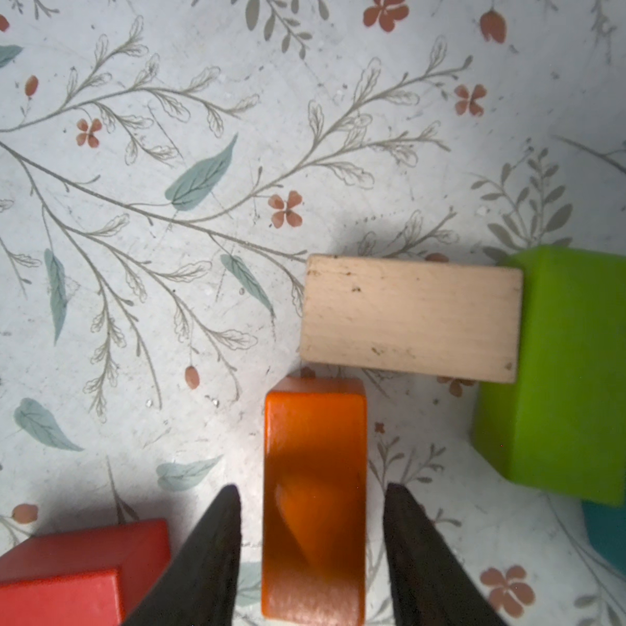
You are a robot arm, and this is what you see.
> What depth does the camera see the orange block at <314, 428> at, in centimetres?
9.9 cm.
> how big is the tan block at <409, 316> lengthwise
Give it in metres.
0.059 m.
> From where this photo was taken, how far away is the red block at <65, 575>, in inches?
4.1 in.
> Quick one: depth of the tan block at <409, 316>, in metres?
0.098 m.
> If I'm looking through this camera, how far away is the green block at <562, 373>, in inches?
3.6 in.
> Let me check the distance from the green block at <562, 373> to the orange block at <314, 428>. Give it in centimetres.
6.8 cm.
